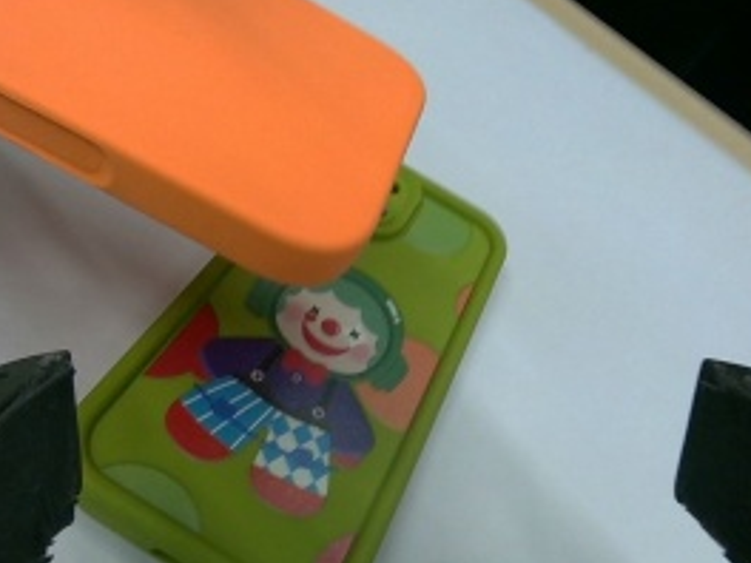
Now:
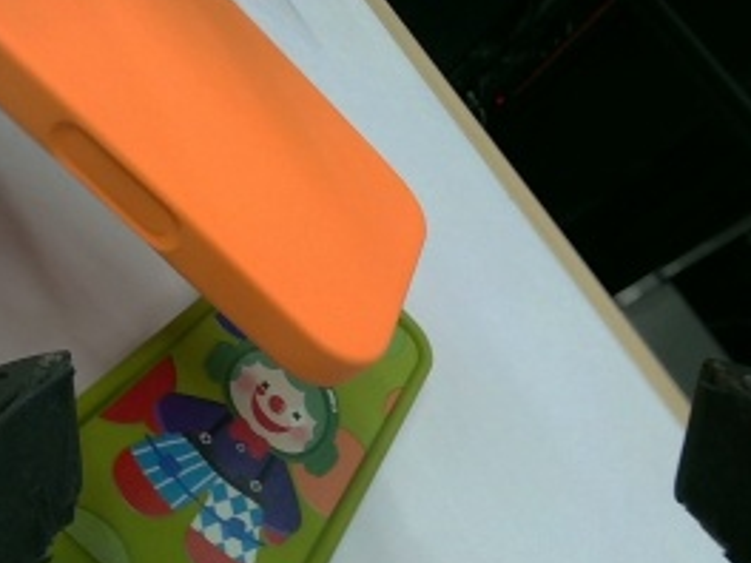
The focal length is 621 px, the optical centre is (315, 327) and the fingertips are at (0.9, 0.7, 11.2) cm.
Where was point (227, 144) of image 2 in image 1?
[156, 64]
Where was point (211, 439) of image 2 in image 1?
[264, 375]
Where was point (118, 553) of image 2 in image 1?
[182, 501]
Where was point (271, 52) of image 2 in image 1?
out of view
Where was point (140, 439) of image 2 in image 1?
[189, 389]
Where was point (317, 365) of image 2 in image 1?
[292, 264]
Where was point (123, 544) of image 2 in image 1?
[187, 492]
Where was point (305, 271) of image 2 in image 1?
[264, 173]
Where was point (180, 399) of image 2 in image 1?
[225, 342]
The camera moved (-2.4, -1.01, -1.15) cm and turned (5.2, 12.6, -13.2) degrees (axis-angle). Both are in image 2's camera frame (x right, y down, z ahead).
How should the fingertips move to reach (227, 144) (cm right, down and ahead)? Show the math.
Match in image 1: (156, 64)
Lens distortion: small
Corrected for the turn = (156, 64) rotated by (-5.2, -12.6, 13.2) degrees = (73, 66)
Disparity in x = 73 - 227 = -154 px
Pixels from centre = 73 - 315 = -242 px
Depth = (focal length * move right - pixels from centre * move ahead) / disparity = (621 * (-2.4) - (-242) * (-1.15)) / (-154) = (-1490.4 - 278.3) / (-154) = -1768.7 / (-154) = 11.5 cm
Right of the camera = (x - centre x) * depth / focal length = (227 - 315) * 11.5 / 621 = -1.6 cm
Down from the camera = (y - centre y) * depth / focal length = (144 - 327) * 11.5 / 621 = -3.4 cm
From the fingertips = (right, down, depth) - fingertips = (-1.6, -3.4, 11.5) - (0.9, 0.7, 11.2) = (-2.5, -4.1, 0.3) cm
Is that point where the fingertips would close? no
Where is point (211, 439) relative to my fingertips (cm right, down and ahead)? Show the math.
Match in image 1: (264, 375)
Lens distortion: small
Corrected for the turn = (264, 375) rotated by (-5.2, -12.6, 13.2) degrees = (104, 405)
Disparity in x = 104 - 211 = -107 px
Pixels from centre = 104 - 315 = -211 px
Depth = (focal length * move right - pixels from centre * move ahead) / disparity = (621 * (-2.4) - (-211) * (-1.15)) / (-107) = (-1490.4 - 242.65) / (-107) = -1733.05 / (-107) = 16.2 cm
Right of the camera = (x - centre x) * depth / focal length = (211 - 315) * 16.2 / 621 = -2.7 cm
Down from the camera = (y - centre y) * depth / focal length = (439 - 327) * 16.2 / 621 = 2.9 cm
From the fingertips = (right, down, depth) - fingertips = (-2.7, 2.9, 16.2) - (0.9, 0.7, 11.2) = (-3.6, 2.2, 5.0) cm
Is that point where the fingertips would close? no
